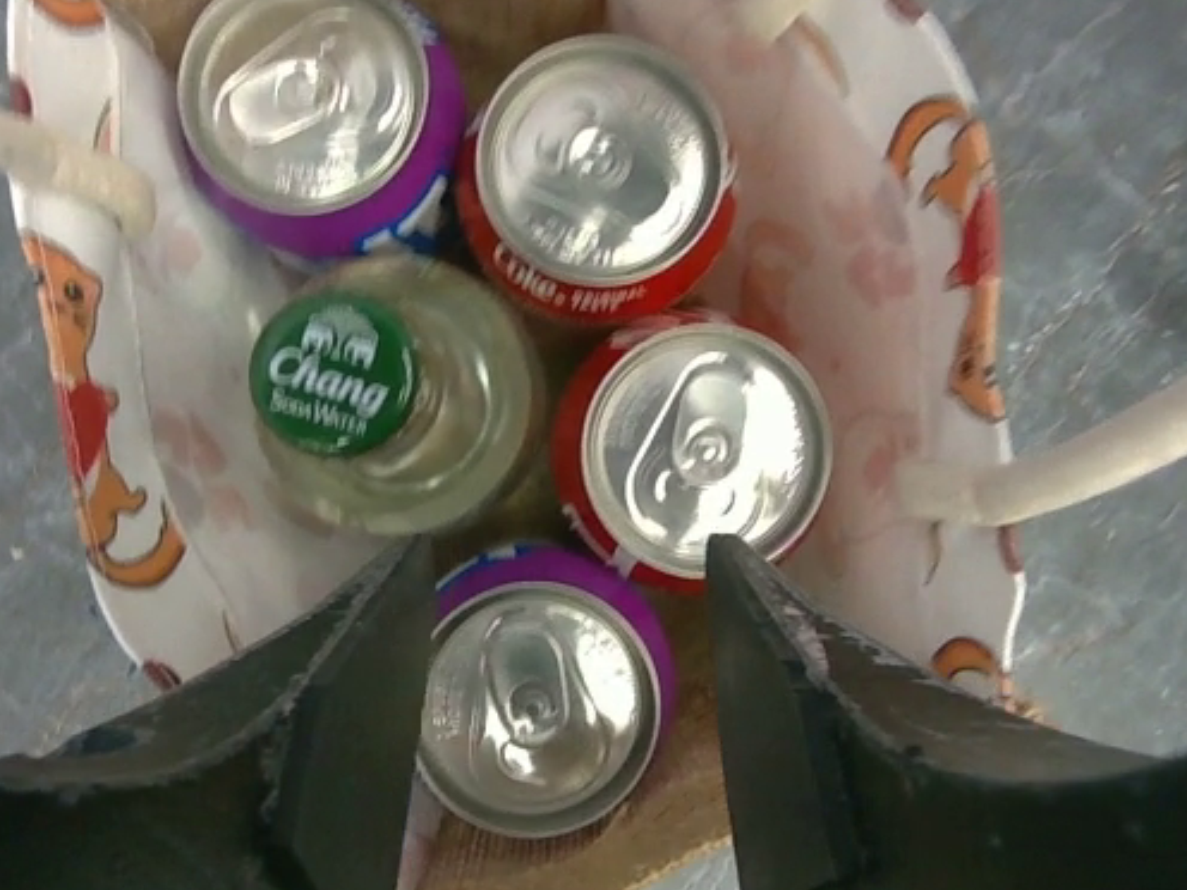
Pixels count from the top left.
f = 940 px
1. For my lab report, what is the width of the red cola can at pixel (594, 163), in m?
roughly 0.060 m
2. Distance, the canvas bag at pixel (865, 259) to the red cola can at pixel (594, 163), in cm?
roughly 6.6 cm
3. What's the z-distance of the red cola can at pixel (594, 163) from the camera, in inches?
roughly 7.8 in
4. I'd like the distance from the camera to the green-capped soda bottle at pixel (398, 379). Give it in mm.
roughly 144 mm
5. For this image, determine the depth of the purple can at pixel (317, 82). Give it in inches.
roughly 7.7 in
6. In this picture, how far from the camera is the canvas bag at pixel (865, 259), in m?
roughly 0.213 m
